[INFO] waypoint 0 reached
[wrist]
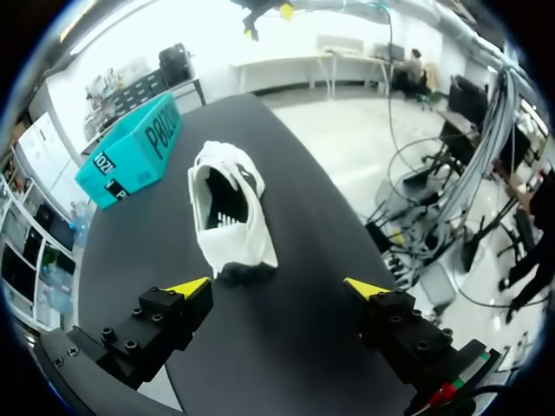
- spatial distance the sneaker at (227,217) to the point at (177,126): 21.9 inches
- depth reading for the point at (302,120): 80.0 inches
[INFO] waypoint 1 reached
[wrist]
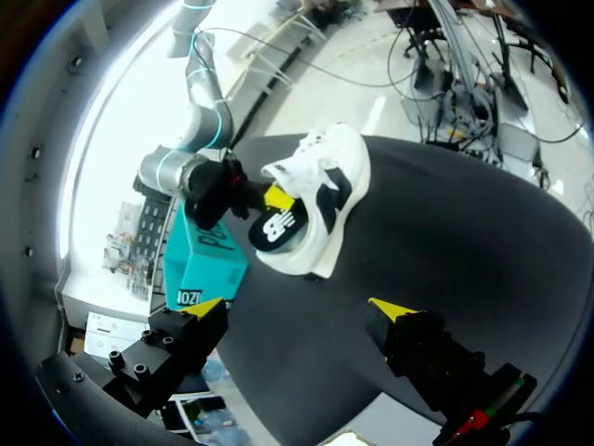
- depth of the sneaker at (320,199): 10.4 inches
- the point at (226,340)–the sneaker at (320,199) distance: 19.7 inches
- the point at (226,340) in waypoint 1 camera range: 19.3 inches
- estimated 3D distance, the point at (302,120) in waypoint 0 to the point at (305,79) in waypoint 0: 56.8 inches
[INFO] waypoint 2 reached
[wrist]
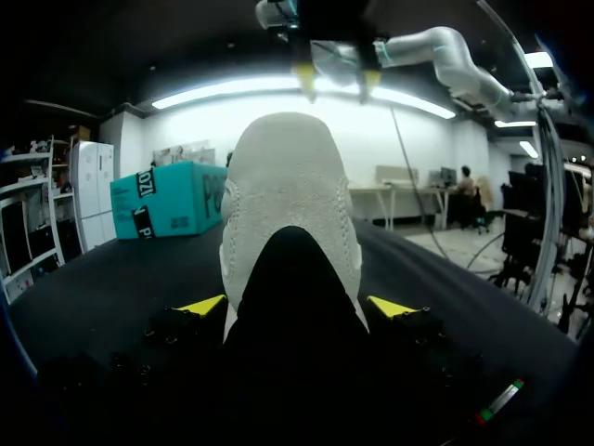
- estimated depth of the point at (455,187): 117.1 inches
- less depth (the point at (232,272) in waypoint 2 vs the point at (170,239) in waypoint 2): the point at (232,272) in waypoint 2
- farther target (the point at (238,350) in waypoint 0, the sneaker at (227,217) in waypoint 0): the sneaker at (227,217) in waypoint 0
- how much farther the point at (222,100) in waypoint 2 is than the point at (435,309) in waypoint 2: 100.2 inches
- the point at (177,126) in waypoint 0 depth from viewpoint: 22.4 inches
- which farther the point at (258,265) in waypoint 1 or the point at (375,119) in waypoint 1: the point at (375,119) in waypoint 1
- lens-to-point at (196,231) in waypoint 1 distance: 18.8 inches
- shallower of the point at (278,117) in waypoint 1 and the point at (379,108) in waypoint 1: the point at (379,108) in waypoint 1
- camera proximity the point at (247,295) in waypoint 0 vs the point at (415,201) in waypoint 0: the point at (247,295) in waypoint 0
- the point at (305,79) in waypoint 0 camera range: 104.6 inches
